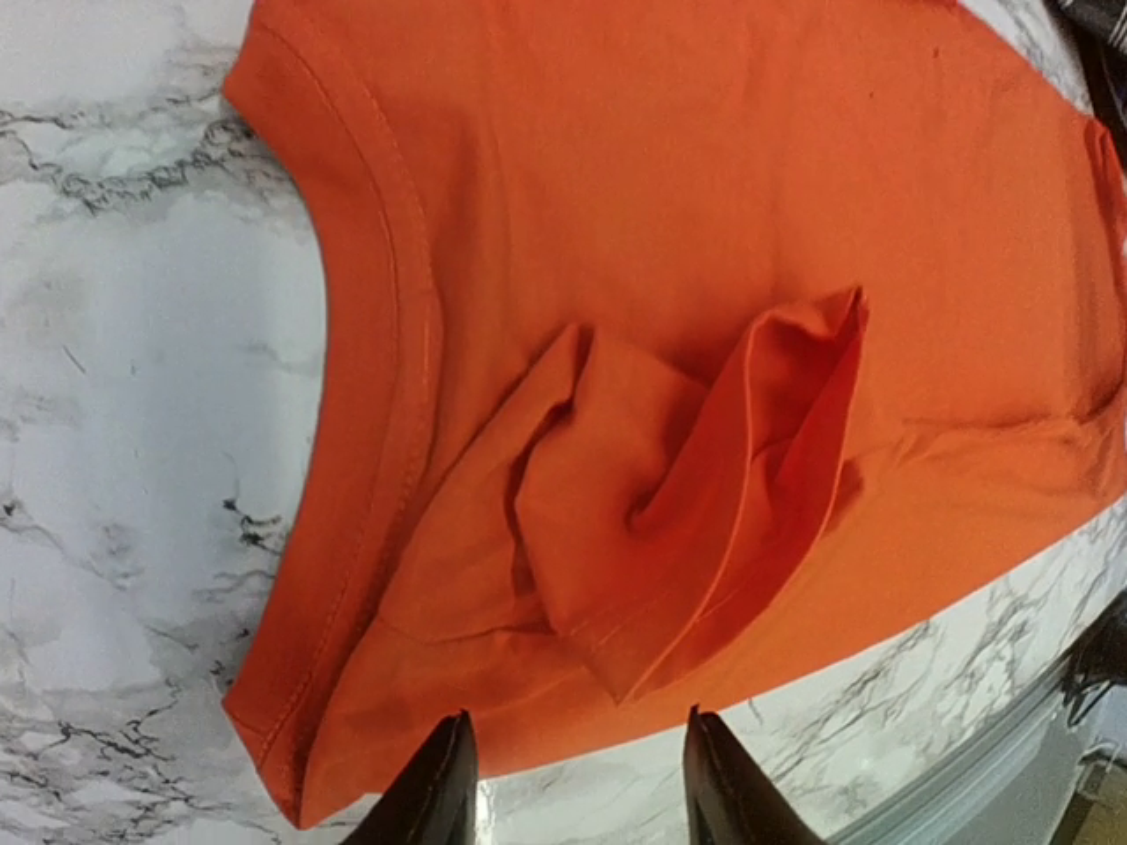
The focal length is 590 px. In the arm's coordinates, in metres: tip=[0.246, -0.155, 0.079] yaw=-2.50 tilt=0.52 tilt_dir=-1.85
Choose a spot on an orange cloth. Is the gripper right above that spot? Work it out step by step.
Orange cloth: pixel (640, 470)
Going straight down, the gripper lands at: (491, 626)
Gap right in the image ≈ 0.044 m
Gap up in the image ≈ 0.034 m
Image right, in the arm's axes = (cos(yaw), sin(yaw)) = (cos(-2.50), sin(-2.50)) = (-0.801, -0.598)
Image up, in the arm's axes = (-sin(yaw), cos(yaw)) = (0.598, -0.801)
Move = gap right × image right + gap up × image up = 0.044 × (-0.801, -0.598) + 0.034 × (0.598, -0.801) = (-0.015, -0.054) m
New position = tip + move = (0.246, -0.155) + (-0.015, -0.054) = (0.231, -0.209) m
Length of the move = √((-0.015)² + (-0.054)²) = 0.056 m
Lined up (within 0.02 m)? 0.056 ≥ 0.02, so no
